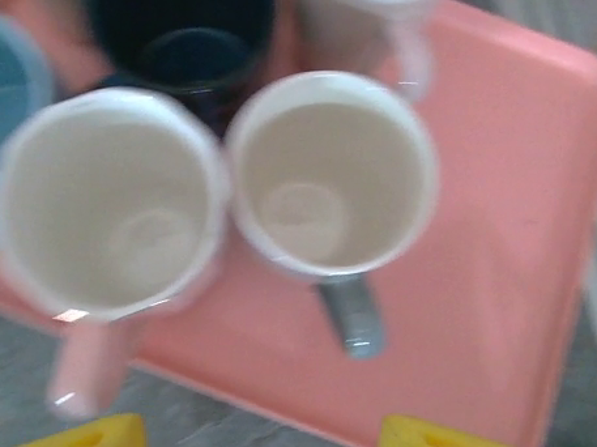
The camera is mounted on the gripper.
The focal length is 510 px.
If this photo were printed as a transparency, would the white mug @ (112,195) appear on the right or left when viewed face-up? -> Left
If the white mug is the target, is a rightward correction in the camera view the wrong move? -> Yes
